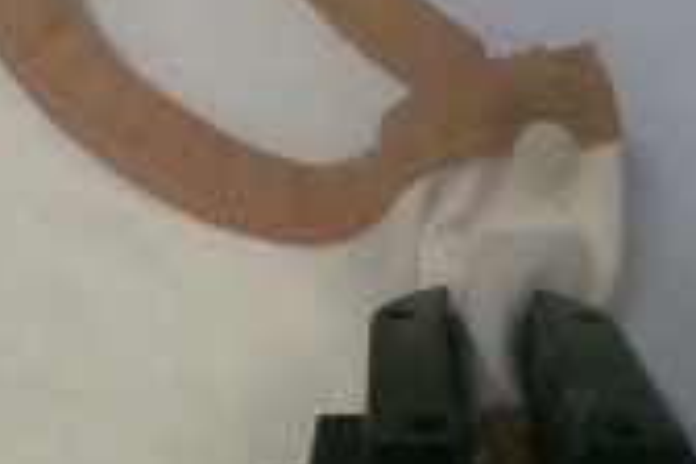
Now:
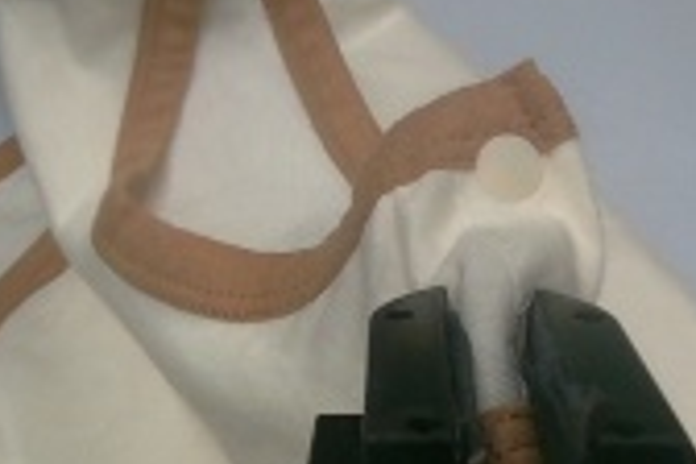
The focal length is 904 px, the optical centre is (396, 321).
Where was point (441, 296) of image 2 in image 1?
moved
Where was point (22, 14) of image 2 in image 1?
out of view
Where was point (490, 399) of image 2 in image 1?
moved
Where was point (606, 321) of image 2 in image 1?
on the gripper
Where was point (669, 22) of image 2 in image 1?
out of view
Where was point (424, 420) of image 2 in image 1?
on the gripper
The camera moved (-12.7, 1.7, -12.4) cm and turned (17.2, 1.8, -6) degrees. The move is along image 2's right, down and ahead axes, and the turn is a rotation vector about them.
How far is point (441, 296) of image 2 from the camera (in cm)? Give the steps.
In image 1: it moved, so can't triangulate
Depth by eye ~ 10.2 cm
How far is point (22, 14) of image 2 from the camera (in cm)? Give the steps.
In image 1: out of view, so can't triangulate
Depth by eye ~ 17.7 cm
